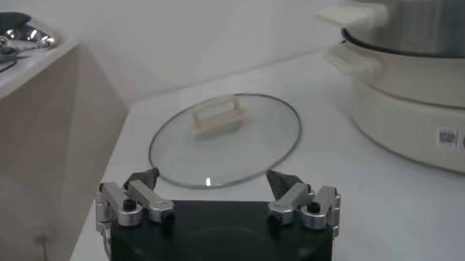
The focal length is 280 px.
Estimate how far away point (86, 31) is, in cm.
68.5
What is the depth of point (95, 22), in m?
0.68
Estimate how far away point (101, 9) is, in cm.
66.3
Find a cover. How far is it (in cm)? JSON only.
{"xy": [225, 139], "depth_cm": 49.6}
